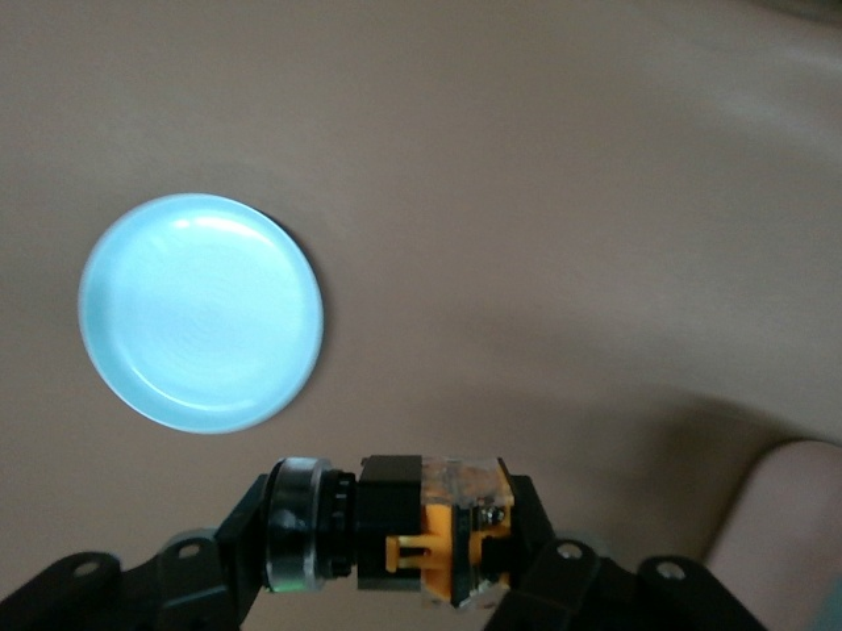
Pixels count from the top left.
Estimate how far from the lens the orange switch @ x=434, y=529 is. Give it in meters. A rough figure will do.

0.13 m

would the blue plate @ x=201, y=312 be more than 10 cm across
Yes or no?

yes

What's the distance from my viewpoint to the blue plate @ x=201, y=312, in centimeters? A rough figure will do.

40 cm

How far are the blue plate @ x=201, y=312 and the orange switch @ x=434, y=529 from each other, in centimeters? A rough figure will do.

33 cm

